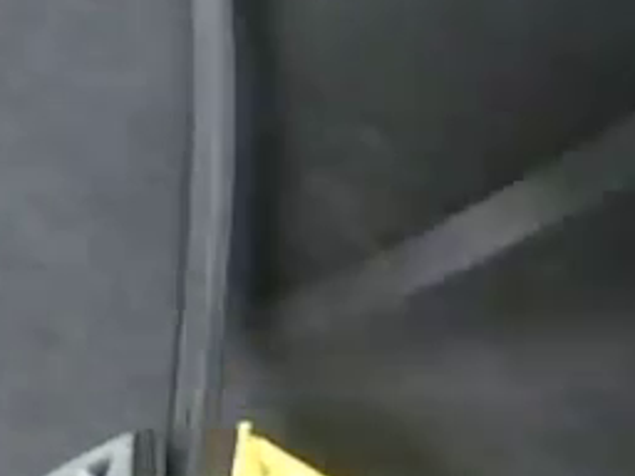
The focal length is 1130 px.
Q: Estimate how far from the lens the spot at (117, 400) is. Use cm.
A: 13.1 cm
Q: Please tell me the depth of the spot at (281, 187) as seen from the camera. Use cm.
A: 11.8 cm
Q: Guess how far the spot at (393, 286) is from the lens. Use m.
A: 0.125 m
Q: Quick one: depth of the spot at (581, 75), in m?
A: 0.114 m
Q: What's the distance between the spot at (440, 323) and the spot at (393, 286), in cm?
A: 0.8 cm
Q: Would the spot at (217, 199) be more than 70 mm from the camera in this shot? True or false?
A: True
